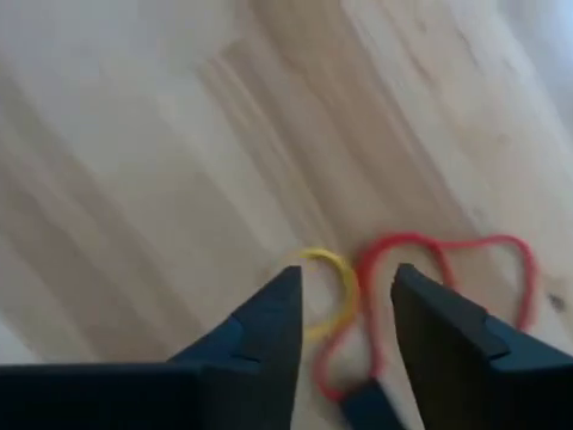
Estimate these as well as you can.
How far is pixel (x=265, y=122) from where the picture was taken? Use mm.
146 millimeters or so.

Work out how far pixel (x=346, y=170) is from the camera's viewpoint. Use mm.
The depth is 151 millimeters.

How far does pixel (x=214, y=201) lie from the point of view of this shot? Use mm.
146 millimeters, roughly.

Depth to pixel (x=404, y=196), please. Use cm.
Depth: 15.4 centimeters.

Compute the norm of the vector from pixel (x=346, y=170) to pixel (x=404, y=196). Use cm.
approx 2.6 centimeters

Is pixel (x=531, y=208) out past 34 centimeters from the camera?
No.

